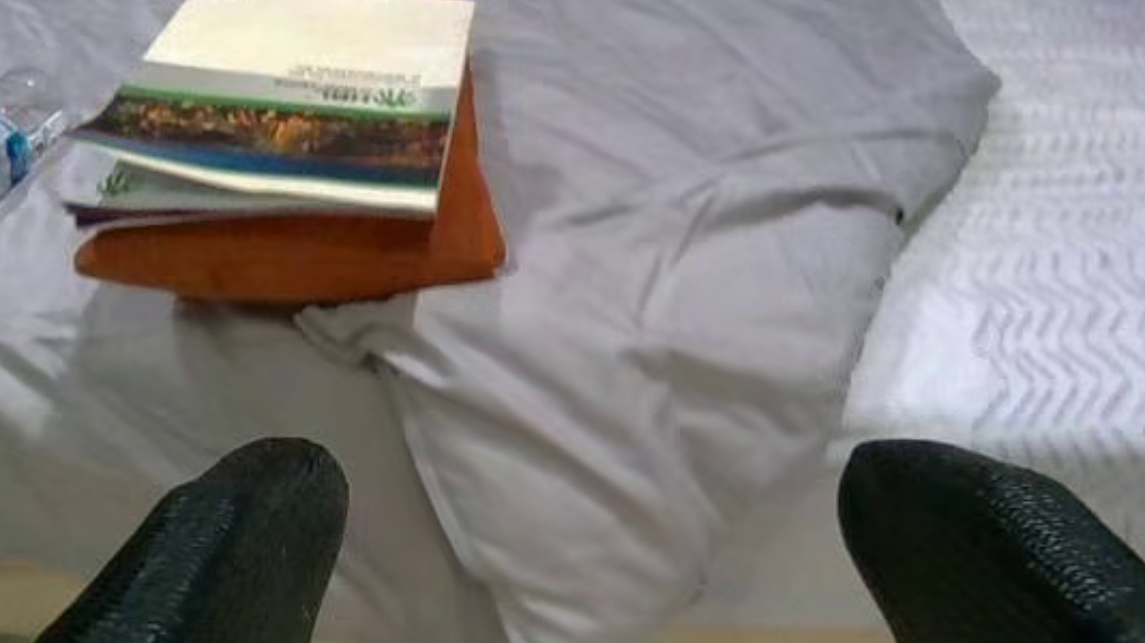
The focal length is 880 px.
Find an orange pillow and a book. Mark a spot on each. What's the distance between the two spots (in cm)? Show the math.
Orange pillow: pixel (311, 258), depth: about 48.7 cm
Book: pixel (288, 97), depth: about 52.1 cm
Offset across the image: about 10.4 cm
Depth offset = 52.1 - 48.7 = 3.4 cm
Straight-line distance = sqrt(offset across the image^2 + depth offset^2) = sqrt(10.4^2 + 3.4^2) = 10.9 cm
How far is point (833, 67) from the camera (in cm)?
85.8
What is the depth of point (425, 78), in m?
0.552
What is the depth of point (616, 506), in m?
0.481
